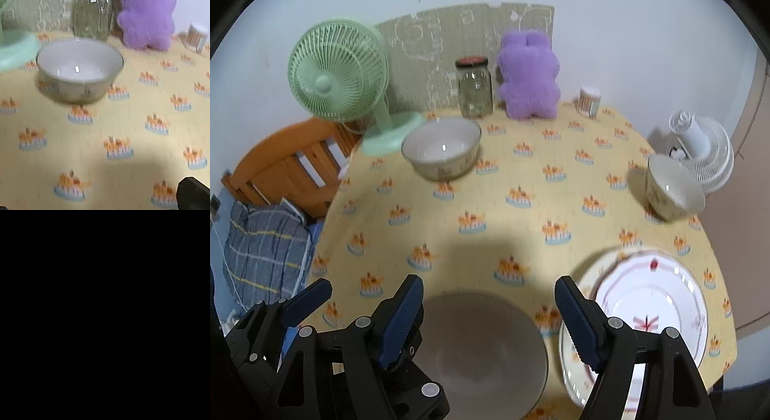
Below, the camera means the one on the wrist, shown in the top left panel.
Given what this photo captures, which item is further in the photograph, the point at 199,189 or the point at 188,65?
the point at 188,65

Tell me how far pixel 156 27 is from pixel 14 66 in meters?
0.313

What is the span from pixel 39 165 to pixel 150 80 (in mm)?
264

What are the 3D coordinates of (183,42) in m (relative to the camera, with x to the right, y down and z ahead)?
(0.223, -0.186, 0.582)

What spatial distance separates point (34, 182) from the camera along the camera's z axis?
233 millimetres

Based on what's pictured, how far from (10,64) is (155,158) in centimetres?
31.0

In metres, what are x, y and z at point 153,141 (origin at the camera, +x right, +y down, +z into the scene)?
(0.069, 0.050, 0.303)

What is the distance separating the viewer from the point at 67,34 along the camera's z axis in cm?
51.8

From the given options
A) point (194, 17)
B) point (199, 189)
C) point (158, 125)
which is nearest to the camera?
point (199, 189)

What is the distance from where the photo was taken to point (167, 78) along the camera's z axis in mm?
429

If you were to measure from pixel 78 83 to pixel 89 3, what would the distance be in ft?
0.810

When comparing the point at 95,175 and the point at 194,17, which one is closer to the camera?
the point at 95,175

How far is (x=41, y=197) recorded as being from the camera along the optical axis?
0.723 ft

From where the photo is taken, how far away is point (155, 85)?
40.3 centimetres

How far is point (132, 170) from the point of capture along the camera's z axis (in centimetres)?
26.3

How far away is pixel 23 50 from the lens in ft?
1.356

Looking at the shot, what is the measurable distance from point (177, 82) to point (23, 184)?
1.122 ft

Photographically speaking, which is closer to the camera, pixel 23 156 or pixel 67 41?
pixel 23 156

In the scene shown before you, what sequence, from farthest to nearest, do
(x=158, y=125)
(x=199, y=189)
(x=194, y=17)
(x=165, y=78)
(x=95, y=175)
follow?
(x=194, y=17)
(x=165, y=78)
(x=158, y=125)
(x=95, y=175)
(x=199, y=189)

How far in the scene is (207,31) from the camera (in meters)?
0.527

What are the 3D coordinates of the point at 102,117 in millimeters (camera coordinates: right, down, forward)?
(-4, 19, 323)

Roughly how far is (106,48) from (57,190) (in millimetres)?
229

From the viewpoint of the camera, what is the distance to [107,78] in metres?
0.282
